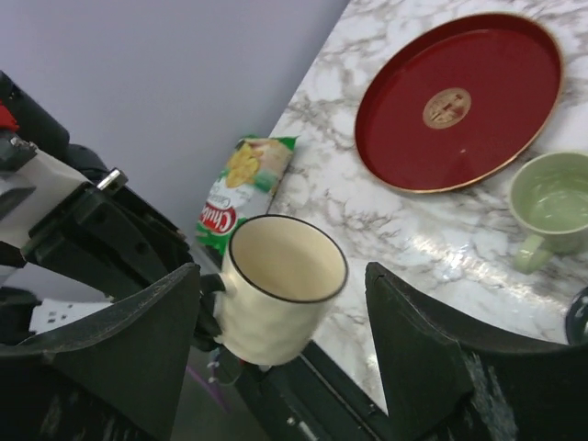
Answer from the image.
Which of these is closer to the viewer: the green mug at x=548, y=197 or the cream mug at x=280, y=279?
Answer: cream mug
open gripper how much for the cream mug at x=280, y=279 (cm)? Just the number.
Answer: 8.1
